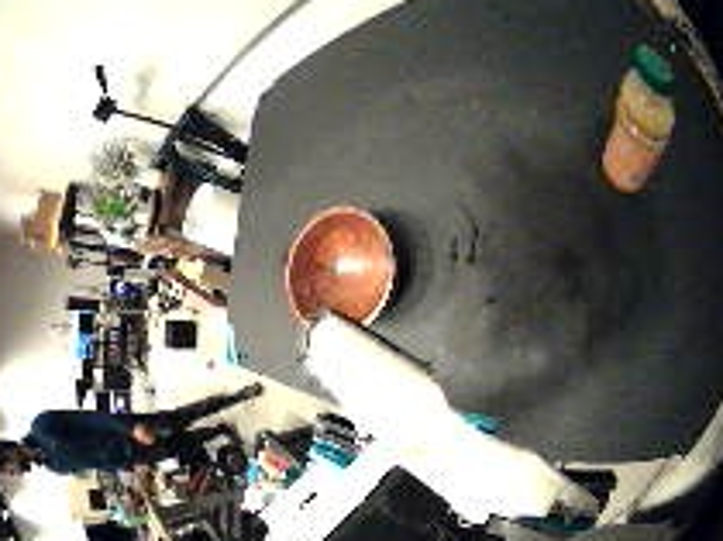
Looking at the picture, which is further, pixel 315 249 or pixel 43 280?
pixel 43 280

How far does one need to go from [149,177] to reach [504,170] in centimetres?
148.8

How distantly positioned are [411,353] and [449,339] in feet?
0.20

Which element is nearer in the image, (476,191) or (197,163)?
(476,191)

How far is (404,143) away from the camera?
0.46 metres

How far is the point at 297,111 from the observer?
64.3cm

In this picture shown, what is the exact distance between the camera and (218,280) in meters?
1.82

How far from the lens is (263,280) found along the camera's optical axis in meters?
0.60

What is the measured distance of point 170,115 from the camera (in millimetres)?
845

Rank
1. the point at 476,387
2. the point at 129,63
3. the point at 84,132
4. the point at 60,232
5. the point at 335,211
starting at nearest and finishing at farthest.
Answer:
the point at 476,387 → the point at 335,211 → the point at 129,63 → the point at 84,132 → the point at 60,232

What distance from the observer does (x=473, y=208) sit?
0.38m

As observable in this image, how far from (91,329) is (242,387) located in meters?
3.75

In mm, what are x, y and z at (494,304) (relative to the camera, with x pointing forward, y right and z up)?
(348, 177, -44)

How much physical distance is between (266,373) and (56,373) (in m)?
5.67

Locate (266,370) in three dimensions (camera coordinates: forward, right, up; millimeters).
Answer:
(548, -202, -226)

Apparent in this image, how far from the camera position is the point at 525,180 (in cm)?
34.3

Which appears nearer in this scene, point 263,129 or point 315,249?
point 315,249

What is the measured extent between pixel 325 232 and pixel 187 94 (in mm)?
905

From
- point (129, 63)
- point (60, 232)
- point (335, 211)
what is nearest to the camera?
point (335, 211)

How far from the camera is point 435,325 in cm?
38.5

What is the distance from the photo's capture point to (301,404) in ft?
5.47

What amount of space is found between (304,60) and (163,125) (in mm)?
577

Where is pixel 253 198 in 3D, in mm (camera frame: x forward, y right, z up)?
(688, -294, 206)
